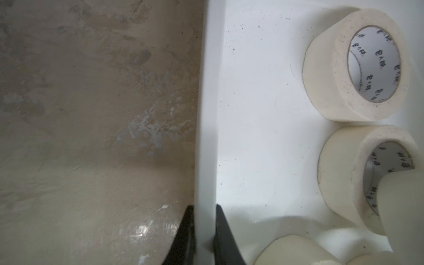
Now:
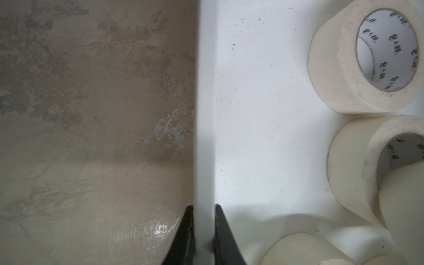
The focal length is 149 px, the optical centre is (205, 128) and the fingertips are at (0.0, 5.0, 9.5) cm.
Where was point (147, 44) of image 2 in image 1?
[125, 34]
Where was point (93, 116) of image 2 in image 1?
[59, 107]
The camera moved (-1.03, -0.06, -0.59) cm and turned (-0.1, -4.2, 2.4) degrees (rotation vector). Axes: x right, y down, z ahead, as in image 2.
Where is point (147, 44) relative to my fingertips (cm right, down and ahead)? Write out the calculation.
Match in image 1: (125, 34)
Lens distortion: small
With the camera's turn undone = (125, 34) rotated by (0.1, 4.2, -2.4) degrees = (135, 40)
Disparity in x = 135 - 147 = -12 px
Pixels from centre = 135 - 205 = -70 px
Depth = (focal length * move right - pixels from centre * move ahead) / disparity = (149 * (-1.03) - (-70) * (-0.59)) / (-12) = (-153.47 - 41.3) / (-12) = -194.77 / (-12) = 16.2 cm
Right of the camera ~ -6.3 cm
Down from the camera ~ -8.6 cm
From the fingertips = (right, down, depth) - fingertips = (-6.3, -8.6, 16.2) - (0.0, 5.0, 9.5) = (-6.3, -13.6, 6.7) cm
If I closed now, would that point be between the fingertips? no
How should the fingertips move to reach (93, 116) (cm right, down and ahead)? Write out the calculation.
Match in image 1: (59, 107)
Lens distortion: small
With the camera's turn undone = (59, 107) rotated by (0.1, 4.2, -2.4) degrees = (78, 114)
Disparity in x = 78 - 93 = -15 px
Pixels from centre = 78 - 205 = -127 px
Depth = (focal length * move right - pixels from centre * move ahead) / disparity = (149 * (-1.03) - (-127) * (-0.59)) / (-15) = (-153.47 - 74.93) / (-15) = -228.4 / (-15) = 15.2 cm
Right of the camera = (x - centre x) * depth / focal length = (93 - 205) * 15.2 / 149 = -11.4 cm
Down from the camera = (y - centre y) * depth / focal length = (116 - 128) * 15.2 / 149 = -1.2 cm
From the fingertips = (right, down, depth) - fingertips = (-11.4, -1.2, 15.2) - (0.0, 5.0, 9.5) = (-11.4, -6.2, 5.7) cm
If I closed now, would that point be between the fingertips? no
